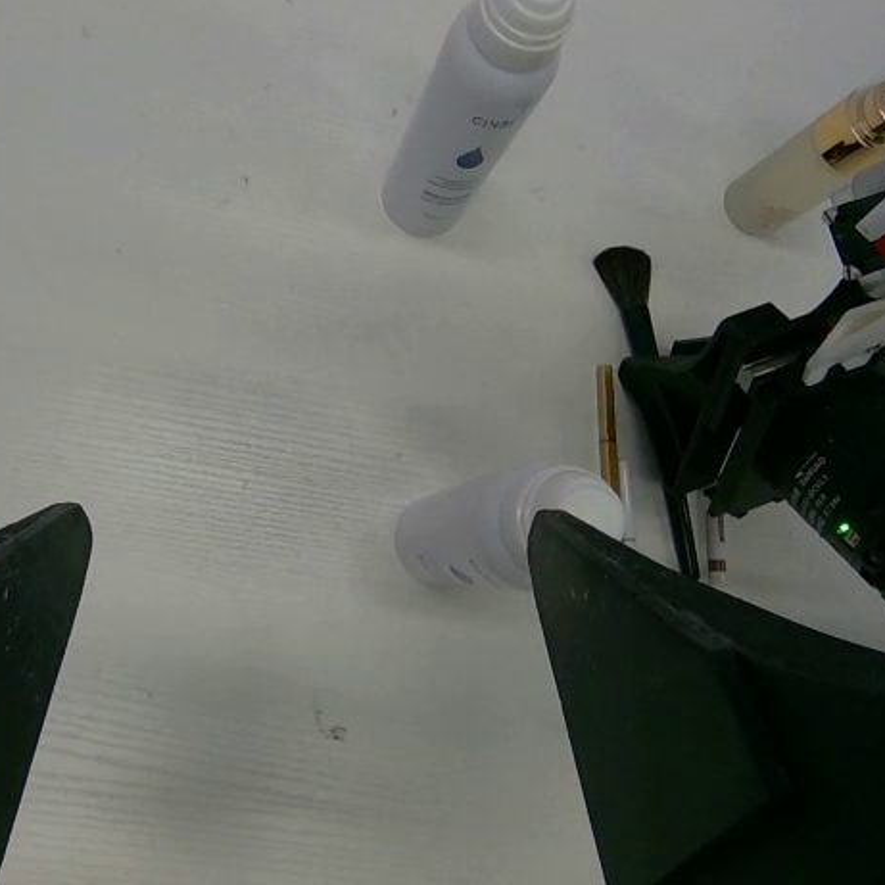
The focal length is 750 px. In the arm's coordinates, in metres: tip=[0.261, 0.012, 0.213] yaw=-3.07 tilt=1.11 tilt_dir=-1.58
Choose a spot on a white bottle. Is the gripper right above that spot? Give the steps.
White bottle: pixel (494, 70)
Where the gripper would land: (252, 569)
Offset right in the image ≈ 0.072 m
Offset up in the image ≈ 0.166 m
Image right, in the arm's axes = (cos(yaw), sin(yaw)) = (cos(-3.07), sin(-3.07)) = (-0.997, -0.072)
Image up, in the arm's axes = (-sin(yaw), cos(yaw)) = (0.072, -0.997)
Move = offset right × image right + offset up × image up = 0.072 × (-0.997, -0.072) + 0.166 × (0.072, -0.997) = (-0.060, -0.171) m
Target = tip + move = (0.261, 0.012) + (-0.060, -0.171) = (0.201, -0.159) m
Length of the move = √((-0.060)² + (-0.171)²) = 0.181 m
Lined up (within 0.02 m)? 0.181 ≥ 0.02, so no
